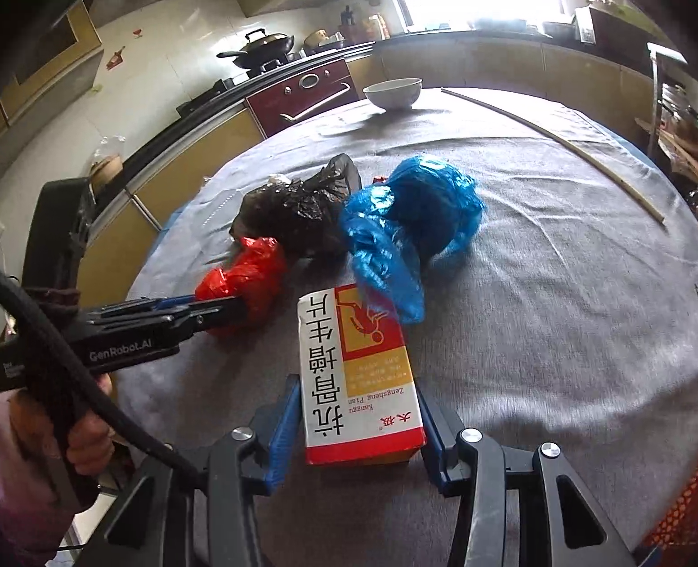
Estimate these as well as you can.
The offset in depth of point (276, 207) relative to point (302, 507) is 92 mm.
The nearer to the camera, of point (409, 212) and point (315, 270), is point (409, 212).
The camera depth at point (297, 191) is 208 mm.
Point (533, 259) appears at a camera distance of 166 mm.
The distance separating point (302, 507) and point (533, 259) is roughly 219 mm.
